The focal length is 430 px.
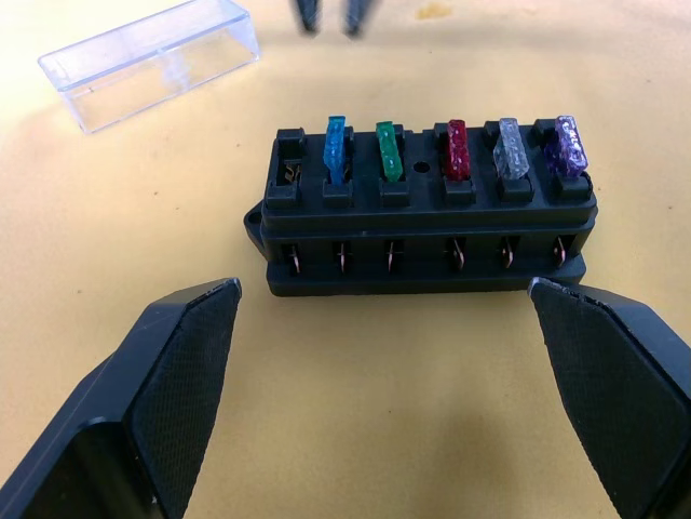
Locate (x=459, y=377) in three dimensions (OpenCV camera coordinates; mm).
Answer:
(31, 32, 114)

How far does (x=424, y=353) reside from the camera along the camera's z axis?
12.0cm

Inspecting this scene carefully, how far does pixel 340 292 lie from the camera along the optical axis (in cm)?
13.1

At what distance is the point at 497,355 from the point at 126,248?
0.422 feet

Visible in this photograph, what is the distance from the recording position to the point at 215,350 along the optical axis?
0.280 ft

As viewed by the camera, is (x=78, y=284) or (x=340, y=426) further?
(x=78, y=284)

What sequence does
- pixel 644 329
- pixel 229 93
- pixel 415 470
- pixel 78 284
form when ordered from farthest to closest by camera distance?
pixel 229 93, pixel 78 284, pixel 415 470, pixel 644 329

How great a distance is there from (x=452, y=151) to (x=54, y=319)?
13.4cm

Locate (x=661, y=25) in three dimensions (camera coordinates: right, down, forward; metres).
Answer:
(0.158, -0.116, 0.208)

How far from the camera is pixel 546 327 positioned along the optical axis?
0.308 ft

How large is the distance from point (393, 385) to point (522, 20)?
210mm

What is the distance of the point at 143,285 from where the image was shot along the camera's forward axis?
0.141 metres

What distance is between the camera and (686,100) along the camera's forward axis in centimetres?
17.3

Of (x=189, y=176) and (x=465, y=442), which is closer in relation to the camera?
(x=465, y=442)

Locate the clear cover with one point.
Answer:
[151, 62]

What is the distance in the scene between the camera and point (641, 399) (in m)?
0.063

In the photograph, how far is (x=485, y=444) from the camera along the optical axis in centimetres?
10.3

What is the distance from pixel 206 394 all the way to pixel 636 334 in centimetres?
7.5
